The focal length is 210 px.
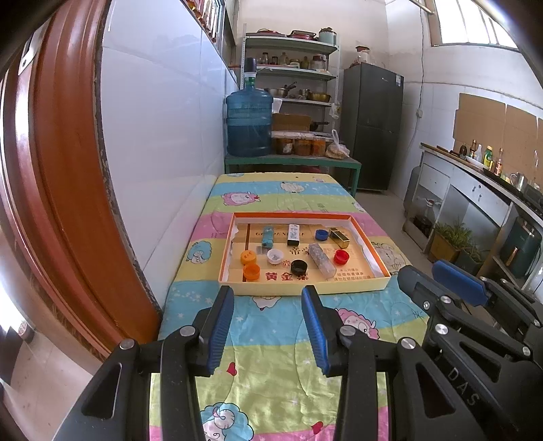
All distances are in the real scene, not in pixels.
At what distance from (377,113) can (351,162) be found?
118.5 cm

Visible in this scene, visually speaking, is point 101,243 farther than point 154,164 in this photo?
No

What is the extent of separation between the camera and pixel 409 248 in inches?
52.62

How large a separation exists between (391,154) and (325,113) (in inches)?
35.28

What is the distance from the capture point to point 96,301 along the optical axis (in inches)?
6.40

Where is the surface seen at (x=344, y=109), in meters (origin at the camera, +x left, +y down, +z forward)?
(-0.835, -1.418, 1.880)

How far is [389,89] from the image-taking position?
1.50m

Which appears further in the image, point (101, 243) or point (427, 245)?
point (427, 245)

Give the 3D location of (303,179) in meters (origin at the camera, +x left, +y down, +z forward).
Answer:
(-0.141, -0.238, 0.831)

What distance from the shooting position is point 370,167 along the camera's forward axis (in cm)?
204.4

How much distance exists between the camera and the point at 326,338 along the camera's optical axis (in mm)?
76

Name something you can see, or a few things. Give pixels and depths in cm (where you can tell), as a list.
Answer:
- blue water jug (248, 122)
- white cap (275, 256): 40.7 cm
- dark fridge (372, 126): 176.3 cm
- black cap (299, 267): 38.2 cm
- blue cap (321, 234): 47.5 cm
- teal lighter (267, 236): 44.6 cm

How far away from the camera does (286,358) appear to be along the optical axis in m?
0.24

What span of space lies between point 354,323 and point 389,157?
2.35 metres

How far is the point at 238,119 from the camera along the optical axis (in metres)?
1.01

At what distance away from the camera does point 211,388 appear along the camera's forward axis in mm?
200

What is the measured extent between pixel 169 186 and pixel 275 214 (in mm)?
257

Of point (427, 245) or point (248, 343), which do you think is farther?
point (427, 245)
